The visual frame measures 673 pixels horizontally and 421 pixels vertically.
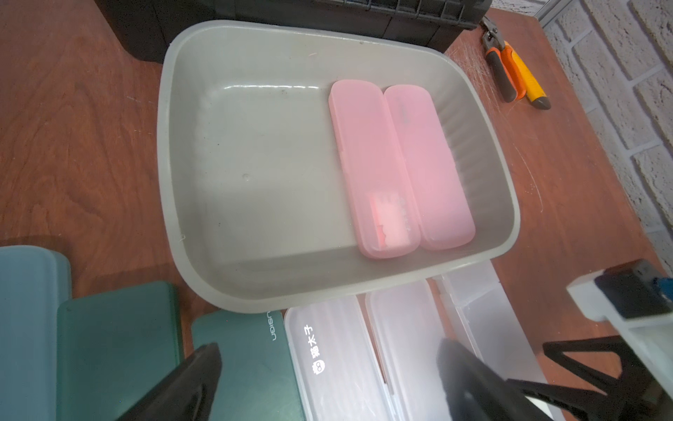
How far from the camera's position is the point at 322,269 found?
0.237 m

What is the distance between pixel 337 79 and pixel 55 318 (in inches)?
13.38

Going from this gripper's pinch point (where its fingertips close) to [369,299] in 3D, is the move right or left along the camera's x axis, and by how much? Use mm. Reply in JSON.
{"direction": "right", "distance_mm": 39}

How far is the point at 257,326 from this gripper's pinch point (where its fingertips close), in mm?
121

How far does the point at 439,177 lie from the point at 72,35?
1.408ft

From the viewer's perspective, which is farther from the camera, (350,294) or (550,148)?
(550,148)

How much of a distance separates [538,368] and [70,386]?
45.1cm

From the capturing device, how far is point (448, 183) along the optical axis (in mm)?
294

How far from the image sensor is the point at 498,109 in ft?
1.355

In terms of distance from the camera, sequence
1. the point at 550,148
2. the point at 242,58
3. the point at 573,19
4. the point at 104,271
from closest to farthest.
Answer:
1. the point at 104,271
2. the point at 242,58
3. the point at 550,148
4. the point at 573,19

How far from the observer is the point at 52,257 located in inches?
7.12

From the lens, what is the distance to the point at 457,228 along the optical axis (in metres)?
0.280

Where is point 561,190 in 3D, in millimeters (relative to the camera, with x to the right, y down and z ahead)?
(388, -41, 397)

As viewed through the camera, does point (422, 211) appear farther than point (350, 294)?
Yes

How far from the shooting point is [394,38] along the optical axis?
28.3 centimetres

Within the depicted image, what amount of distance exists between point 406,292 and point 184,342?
21.5 cm

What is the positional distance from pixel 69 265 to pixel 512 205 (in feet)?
1.404

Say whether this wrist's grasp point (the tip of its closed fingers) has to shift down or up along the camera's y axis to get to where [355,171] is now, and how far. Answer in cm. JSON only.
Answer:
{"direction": "up", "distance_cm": 9.8}

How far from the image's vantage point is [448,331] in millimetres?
266

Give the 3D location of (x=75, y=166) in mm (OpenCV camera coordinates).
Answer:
(-234, -43, 214)

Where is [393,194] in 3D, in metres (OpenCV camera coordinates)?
(0.072, -0.023, 0.273)

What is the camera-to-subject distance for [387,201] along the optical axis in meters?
0.267

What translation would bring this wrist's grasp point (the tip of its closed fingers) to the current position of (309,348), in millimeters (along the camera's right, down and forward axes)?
(-20, 57, 110)

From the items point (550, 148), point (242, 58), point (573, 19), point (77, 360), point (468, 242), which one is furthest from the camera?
point (573, 19)

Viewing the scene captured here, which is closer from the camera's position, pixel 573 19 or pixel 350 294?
pixel 350 294

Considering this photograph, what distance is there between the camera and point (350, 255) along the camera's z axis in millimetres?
254

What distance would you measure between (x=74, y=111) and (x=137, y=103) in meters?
0.051
